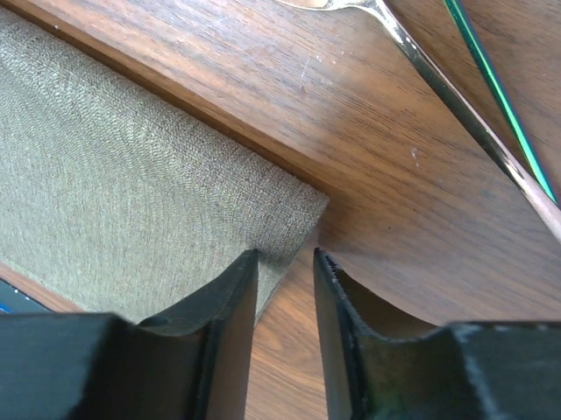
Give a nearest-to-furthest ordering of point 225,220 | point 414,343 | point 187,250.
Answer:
1. point 414,343
2. point 225,220
3. point 187,250

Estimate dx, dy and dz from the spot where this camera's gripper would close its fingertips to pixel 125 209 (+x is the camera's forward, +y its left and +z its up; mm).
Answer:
(41, 88, 21)

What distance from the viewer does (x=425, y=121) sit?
109 mm

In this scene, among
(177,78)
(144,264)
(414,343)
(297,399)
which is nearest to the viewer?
(414,343)

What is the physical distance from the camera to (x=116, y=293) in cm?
25.4

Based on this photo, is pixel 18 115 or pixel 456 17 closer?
pixel 456 17

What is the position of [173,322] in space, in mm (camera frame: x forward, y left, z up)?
(74, 25, -23)

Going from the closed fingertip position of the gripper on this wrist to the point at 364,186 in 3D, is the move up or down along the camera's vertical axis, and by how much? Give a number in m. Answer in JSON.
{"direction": "up", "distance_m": 0.029}

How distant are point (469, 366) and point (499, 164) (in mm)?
87

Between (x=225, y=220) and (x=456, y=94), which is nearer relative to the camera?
(x=456, y=94)

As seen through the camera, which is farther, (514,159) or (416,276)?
(416,276)

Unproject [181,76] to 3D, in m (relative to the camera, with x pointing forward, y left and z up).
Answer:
(0.133, 0.041, 0.054)

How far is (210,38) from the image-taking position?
0.119 metres

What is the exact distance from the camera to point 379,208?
134mm

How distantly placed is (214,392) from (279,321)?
144 mm

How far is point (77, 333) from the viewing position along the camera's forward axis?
3.3cm

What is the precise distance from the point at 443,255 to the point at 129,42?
14.8cm

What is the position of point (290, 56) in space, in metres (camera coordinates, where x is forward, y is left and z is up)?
(0.113, -0.001, 0.052)

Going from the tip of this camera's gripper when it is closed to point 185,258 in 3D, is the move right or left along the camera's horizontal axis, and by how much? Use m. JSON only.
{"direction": "left", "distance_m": 0.057}

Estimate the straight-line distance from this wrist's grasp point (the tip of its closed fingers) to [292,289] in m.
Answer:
0.038

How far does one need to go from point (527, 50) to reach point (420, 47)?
0.089ft

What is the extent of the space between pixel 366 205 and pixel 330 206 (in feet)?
0.050

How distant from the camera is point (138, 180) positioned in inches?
6.68

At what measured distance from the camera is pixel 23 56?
0.447 ft

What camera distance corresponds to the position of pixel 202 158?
0.454 ft

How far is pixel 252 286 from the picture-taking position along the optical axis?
0.384 ft

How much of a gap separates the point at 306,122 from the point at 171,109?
0.186ft
